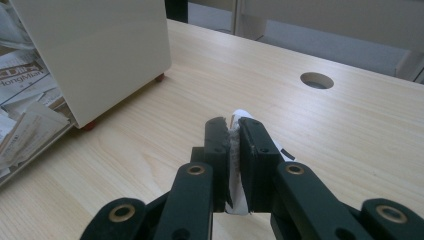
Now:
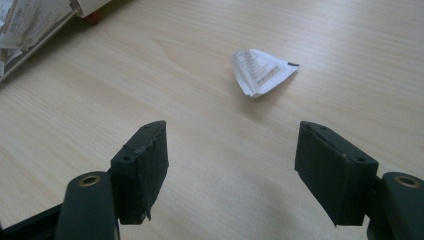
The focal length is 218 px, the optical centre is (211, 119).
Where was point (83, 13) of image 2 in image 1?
[79, 125]
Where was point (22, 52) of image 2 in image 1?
[10, 170]
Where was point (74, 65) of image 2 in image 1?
[59, 181]
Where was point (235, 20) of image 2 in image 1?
hidden
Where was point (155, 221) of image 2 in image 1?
out of view
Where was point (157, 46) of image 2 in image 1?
[145, 163]
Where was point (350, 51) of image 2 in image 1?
[333, 184]
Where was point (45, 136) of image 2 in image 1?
out of view
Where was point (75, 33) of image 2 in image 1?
[69, 139]
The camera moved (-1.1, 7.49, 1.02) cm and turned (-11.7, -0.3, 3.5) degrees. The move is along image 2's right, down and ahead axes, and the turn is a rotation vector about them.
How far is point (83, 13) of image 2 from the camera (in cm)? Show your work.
Match in image 1: (79, 125)
Lens distortion: small
With the camera's turn undone = (79, 125) rotated by (11.7, 0.3, -3.5) degrees = (78, 88)
Disparity in y = 88 - 13 = 75 px
Pixels from centre = 88 - 119 = -31 px
Depth = (focal length * move down - pixels from centre * move ahead) / disparity = (218 * 7.49 - (-31) * 1.02) / 75 = (1632.82 - (-31.62)) / 75 = 1664.44 / 75 = 22.2 cm
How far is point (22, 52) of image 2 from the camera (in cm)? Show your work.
Match in image 1: (10, 170)
Lens distortion: small
With the camera's turn undone = (10, 170) rotated by (11.7, 0.3, -3.5) degrees = (20, 136)
Disparity in y = 136 - 52 = 84 px
Pixels from centre = 136 - 119 = 17 px
Depth = (focal length * move down - pixels from centre * move ahead) / disparity = (218 * 7.49 - 17 * 1.02) / 84 = (1632.82 - 17.34) / 84 = 1615.48 / 84 = 19.2 cm
